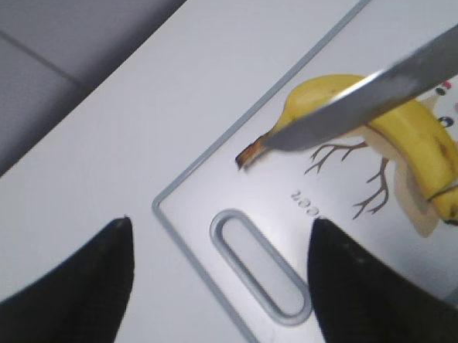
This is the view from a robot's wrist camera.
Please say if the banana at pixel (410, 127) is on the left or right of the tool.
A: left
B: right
B
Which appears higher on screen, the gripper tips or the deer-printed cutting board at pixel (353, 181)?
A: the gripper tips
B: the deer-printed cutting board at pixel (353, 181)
B
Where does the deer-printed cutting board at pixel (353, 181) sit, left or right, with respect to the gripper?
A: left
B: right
B
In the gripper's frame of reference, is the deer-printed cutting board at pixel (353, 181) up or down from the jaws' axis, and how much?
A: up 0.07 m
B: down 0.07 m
B
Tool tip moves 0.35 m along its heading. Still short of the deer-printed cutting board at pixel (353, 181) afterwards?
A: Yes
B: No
B
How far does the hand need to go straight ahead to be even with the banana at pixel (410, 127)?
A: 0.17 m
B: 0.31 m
A
